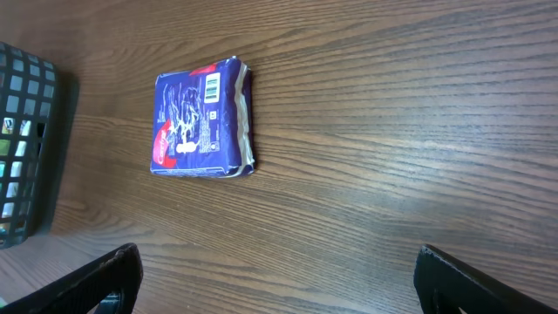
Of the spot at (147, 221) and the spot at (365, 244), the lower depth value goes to the spot at (365, 244).
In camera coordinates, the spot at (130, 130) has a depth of 46 cm.
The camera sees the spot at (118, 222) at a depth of 46 cm.
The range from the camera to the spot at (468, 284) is 7 cm.
